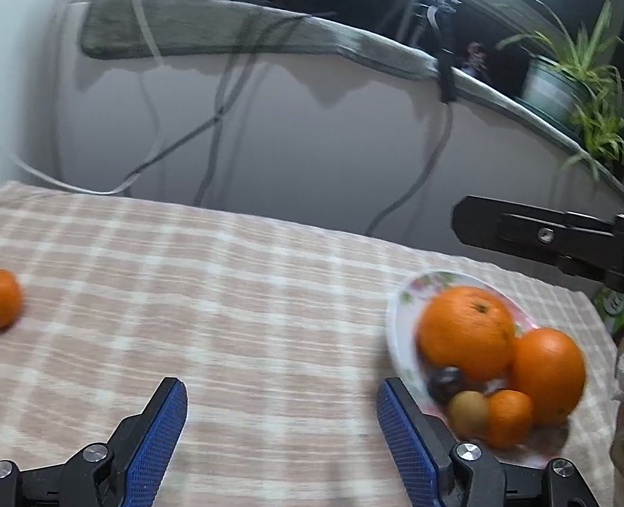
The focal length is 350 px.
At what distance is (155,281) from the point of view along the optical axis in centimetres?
22.4

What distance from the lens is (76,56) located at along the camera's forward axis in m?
0.308

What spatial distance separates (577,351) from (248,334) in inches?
9.25

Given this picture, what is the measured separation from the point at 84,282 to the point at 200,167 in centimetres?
27.0

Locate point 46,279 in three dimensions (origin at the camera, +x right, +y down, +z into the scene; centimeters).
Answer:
(-18.7, 1.3, 19.4)

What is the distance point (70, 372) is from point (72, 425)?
0.033m

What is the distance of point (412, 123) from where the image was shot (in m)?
0.426

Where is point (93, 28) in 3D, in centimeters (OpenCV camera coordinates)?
(-24.1, -27.5, 28.3)

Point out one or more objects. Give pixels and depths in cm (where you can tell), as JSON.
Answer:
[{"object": "flowered white plate", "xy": [396, 312], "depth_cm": 22.4}, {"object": "brown kiwi", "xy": [468, 412], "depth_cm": 16.4}, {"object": "cloth-covered table", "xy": [231, 312], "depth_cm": 22.5}, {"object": "potted plant", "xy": [572, 81]}, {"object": "small mandarin", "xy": [509, 416], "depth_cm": 16.3}]

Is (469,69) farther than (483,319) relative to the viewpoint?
Yes

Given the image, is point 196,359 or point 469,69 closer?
point 196,359

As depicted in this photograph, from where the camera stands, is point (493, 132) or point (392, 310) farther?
point (493, 132)

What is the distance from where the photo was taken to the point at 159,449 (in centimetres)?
7.9

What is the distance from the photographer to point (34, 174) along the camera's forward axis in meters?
0.338

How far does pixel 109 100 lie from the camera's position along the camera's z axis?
1.171 feet

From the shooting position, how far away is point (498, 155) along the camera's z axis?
0.459 meters

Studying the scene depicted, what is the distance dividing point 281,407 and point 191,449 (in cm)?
5.7

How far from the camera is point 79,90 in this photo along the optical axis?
33.8 cm
